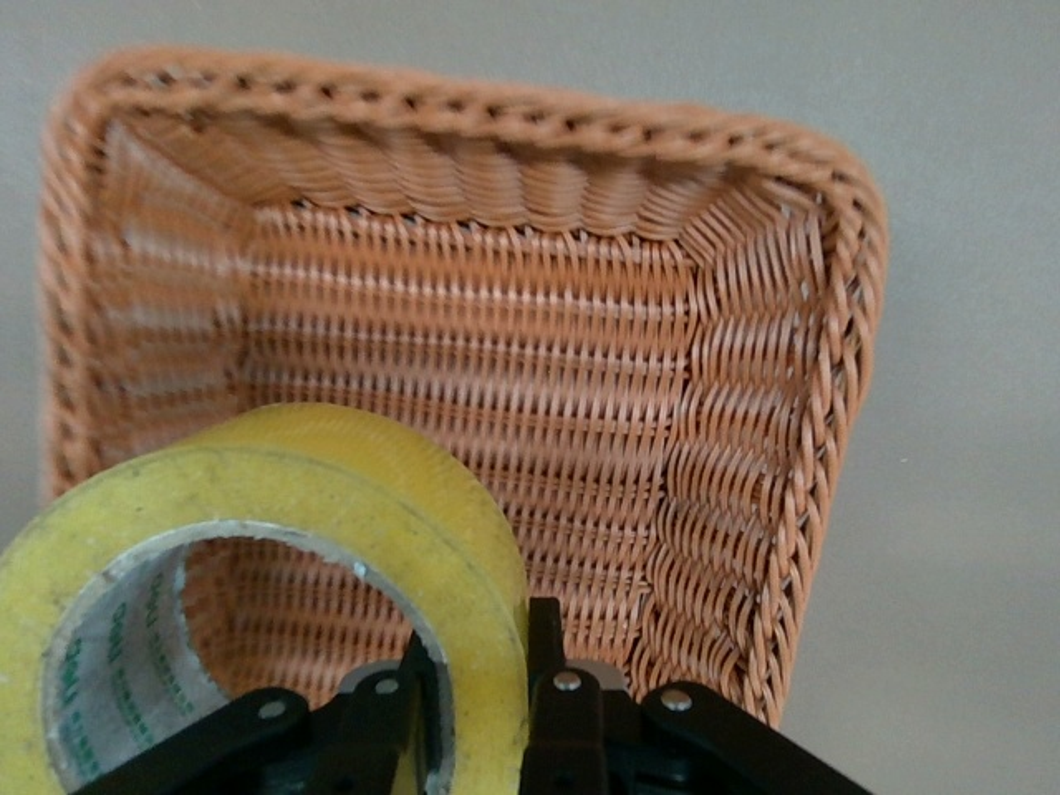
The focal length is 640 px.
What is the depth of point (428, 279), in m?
0.242
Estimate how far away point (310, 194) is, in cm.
22.8
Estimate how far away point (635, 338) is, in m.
0.245
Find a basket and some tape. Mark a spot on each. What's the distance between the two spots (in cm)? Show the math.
Basket: pixel (616, 298), depth ≈ 24.3 cm
Tape: pixel (105, 678), depth ≈ 12.9 cm
Offset in the image plane ≈ 15.2 cm
Depth offset = 24.3 − 12.9 = 11.4 cm
Straight-line distance = √(offset in the image plane² + depth offset²) = √(15.2² + 11.4²) = 19.0 cm
